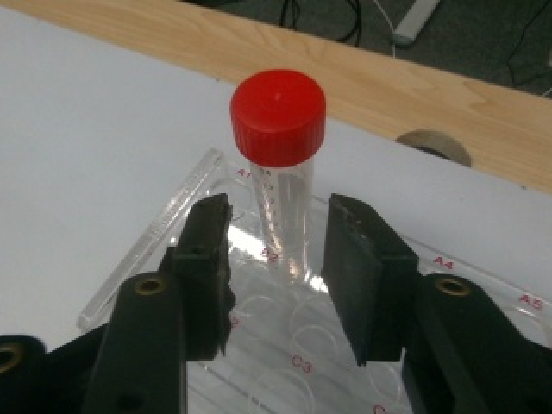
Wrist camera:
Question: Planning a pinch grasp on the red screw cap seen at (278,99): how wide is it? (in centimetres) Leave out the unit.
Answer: 2.0

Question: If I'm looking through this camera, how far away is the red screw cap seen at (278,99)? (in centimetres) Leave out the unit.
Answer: 7.9

